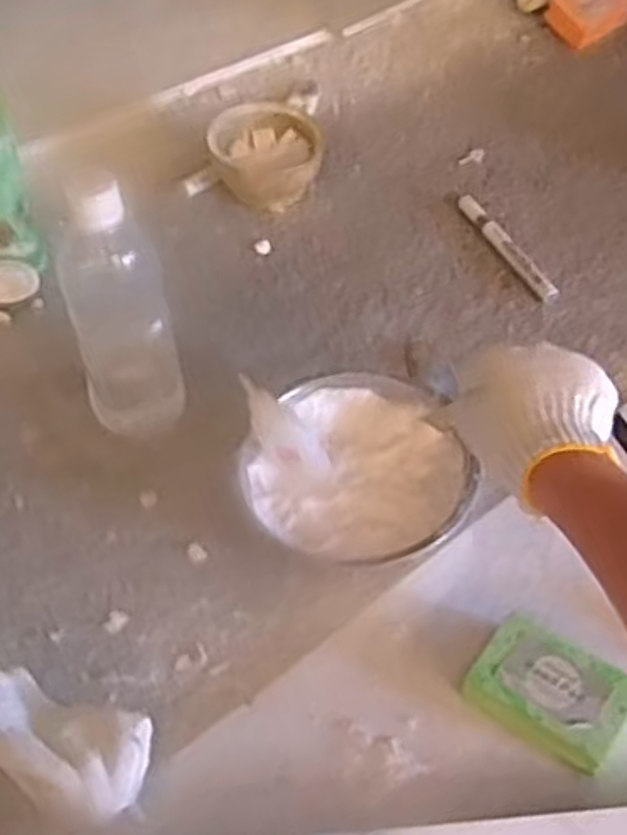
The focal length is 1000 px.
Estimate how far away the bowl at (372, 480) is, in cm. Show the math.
Edges: (236, 469), (478, 469)
Actual span ≈ 16.5 cm
Span in the image = 478 − 236 = 242 px
Distance = focal length × actual span ÷ span in the image = 1000 × 16.5 ÷ 242 = 68.2 cm
